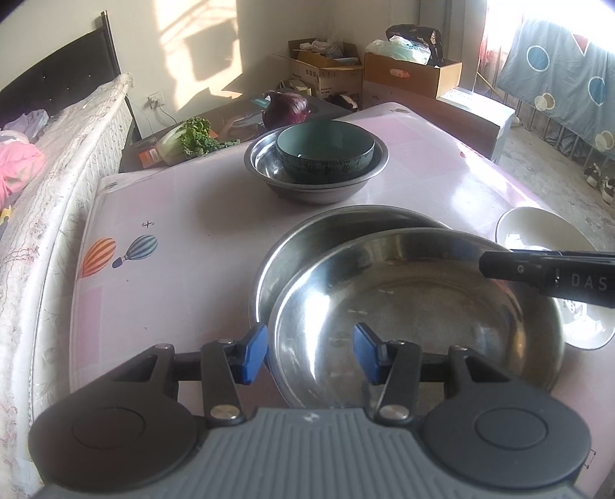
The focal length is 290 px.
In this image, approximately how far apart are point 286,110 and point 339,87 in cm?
116.2

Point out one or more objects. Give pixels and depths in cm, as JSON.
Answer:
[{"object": "teal bowl", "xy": [325, 148], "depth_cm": 35.3}, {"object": "pink table", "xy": [181, 215], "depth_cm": 33.0}, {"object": "steel basin", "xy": [346, 186], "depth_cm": 27.8}, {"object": "red cabbage", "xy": [286, 108], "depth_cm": 51.6}, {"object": "steel plate", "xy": [415, 307], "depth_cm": 18.6}]

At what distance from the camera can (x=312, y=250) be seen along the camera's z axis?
23.9 cm

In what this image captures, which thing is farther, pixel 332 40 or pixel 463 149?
pixel 332 40

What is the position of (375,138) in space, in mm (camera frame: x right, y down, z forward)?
(84, -159, 337)

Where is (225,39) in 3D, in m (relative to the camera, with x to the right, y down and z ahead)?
(-0.503, -1.336, 1.277)

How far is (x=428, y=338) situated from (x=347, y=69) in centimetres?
155.9

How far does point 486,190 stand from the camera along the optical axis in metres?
0.34

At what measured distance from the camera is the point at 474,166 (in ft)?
1.25

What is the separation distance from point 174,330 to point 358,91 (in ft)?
5.53

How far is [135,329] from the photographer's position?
229 mm

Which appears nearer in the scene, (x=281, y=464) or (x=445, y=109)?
(x=281, y=464)

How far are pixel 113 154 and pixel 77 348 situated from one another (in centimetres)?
92.9

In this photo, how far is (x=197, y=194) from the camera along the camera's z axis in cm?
35.5

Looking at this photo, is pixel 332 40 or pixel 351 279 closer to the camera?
pixel 351 279

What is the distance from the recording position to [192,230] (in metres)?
0.31

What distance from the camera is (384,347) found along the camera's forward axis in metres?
0.10

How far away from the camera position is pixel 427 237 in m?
0.20
